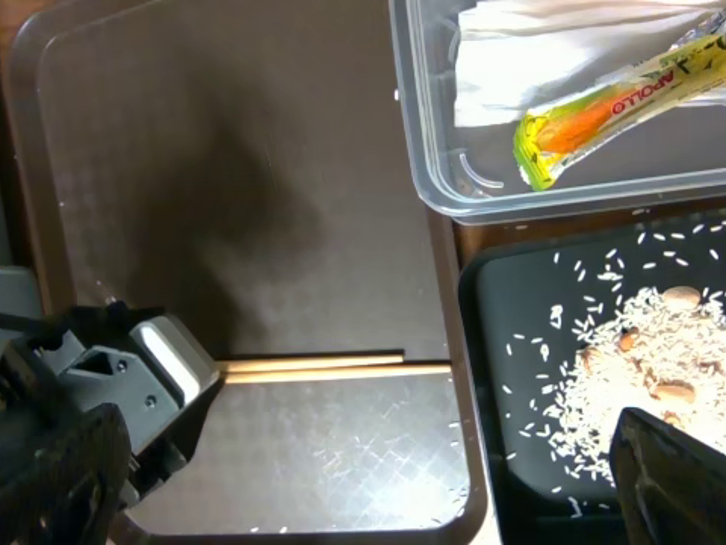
From this vantage point, how far off is the spot at [552, 117]?
0.256 m
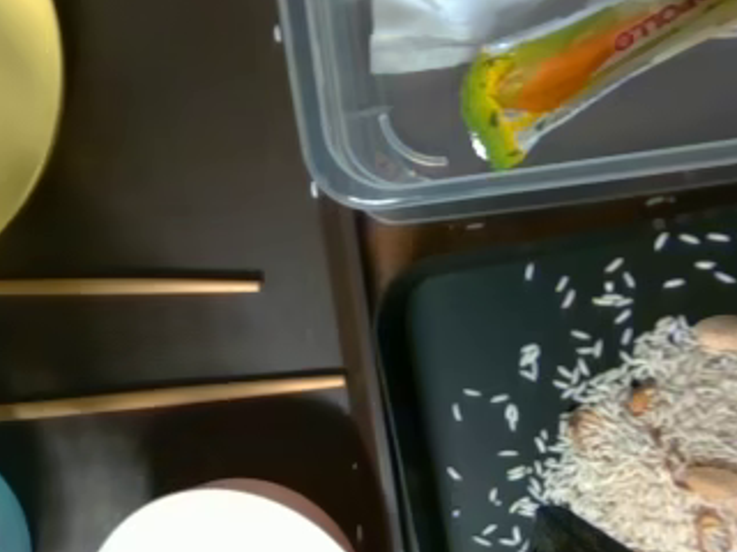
From this vantage point, how far off is the spot at [355, 548]?
0.314 m
